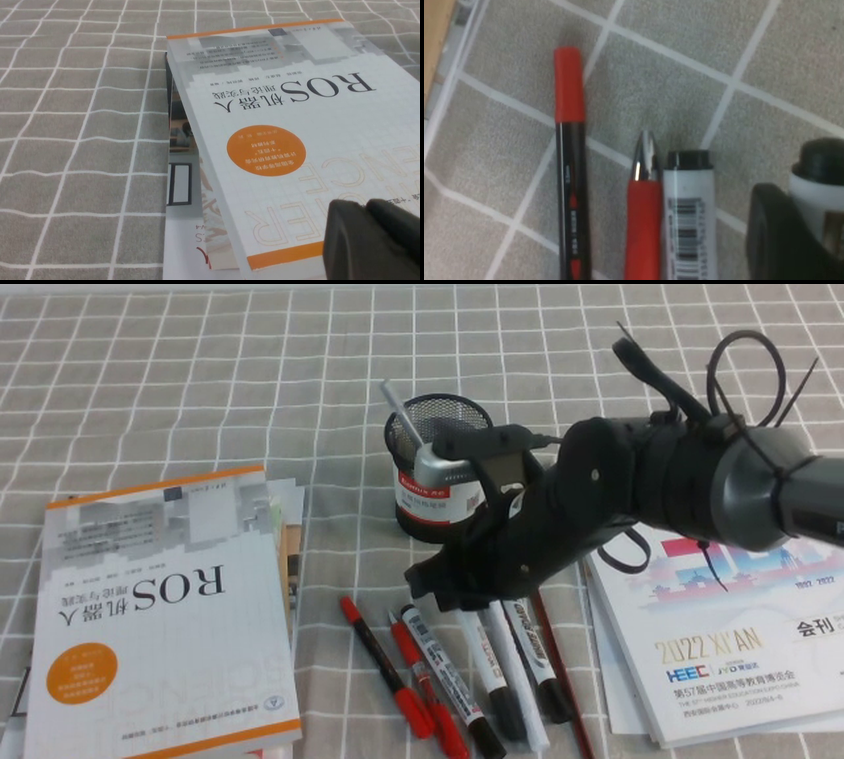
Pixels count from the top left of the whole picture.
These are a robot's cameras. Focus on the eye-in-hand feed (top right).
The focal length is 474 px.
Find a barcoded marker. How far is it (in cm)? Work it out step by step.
Position in the image: (690, 239)
Endpoints: (665, 234), (715, 232)
Apparent span = sqrt((715 - 665)^2 + (234 - 232)^2) = 50 px
Physical span ≈ 1.5 cm
Distance from the camera = focal length * physical span / apparent span = 474 * 1.5 / 50 = 14.2 cm
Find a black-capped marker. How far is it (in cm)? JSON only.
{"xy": [828, 175], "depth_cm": 10.2}
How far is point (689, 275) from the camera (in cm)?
14.2
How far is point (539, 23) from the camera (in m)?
0.175
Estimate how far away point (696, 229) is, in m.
0.142
